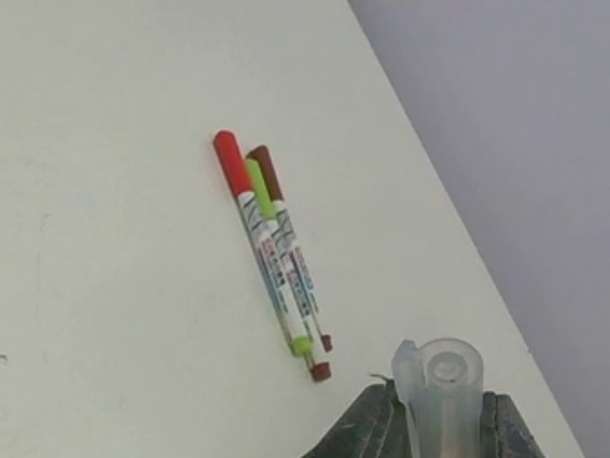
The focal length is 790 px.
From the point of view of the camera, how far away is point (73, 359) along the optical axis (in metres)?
0.314

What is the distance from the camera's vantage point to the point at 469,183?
84.0 cm

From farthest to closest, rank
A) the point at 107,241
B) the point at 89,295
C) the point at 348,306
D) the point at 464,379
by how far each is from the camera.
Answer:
the point at 348,306 > the point at 107,241 > the point at 89,295 > the point at 464,379

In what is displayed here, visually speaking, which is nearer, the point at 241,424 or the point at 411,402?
the point at 411,402

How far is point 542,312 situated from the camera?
31.31 inches

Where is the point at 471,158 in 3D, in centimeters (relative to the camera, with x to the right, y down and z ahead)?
(18.0, -7.7, 84.2)

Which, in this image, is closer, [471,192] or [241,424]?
[241,424]

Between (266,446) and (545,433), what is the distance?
41.3cm

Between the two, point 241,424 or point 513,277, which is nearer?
point 241,424

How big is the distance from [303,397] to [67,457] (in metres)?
0.152

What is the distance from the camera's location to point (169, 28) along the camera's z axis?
51.8 centimetres

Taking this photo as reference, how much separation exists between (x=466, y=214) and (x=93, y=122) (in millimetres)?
515

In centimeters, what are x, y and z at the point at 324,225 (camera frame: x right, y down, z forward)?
(1.5, -0.2, 54.5)

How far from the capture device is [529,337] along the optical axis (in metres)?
0.799

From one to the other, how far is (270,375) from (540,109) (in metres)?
0.522

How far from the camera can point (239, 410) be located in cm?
37.2

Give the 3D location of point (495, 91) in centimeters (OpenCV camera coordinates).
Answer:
(20.3, -14.7, 83.3)

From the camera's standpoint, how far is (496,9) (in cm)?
83.8

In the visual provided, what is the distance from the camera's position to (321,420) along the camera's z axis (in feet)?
1.377

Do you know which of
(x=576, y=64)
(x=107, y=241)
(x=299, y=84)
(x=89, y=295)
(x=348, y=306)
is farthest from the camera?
(x=576, y=64)

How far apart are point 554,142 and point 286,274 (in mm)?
455

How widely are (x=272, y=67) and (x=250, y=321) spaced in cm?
25.7

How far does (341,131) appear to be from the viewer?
0.661 meters
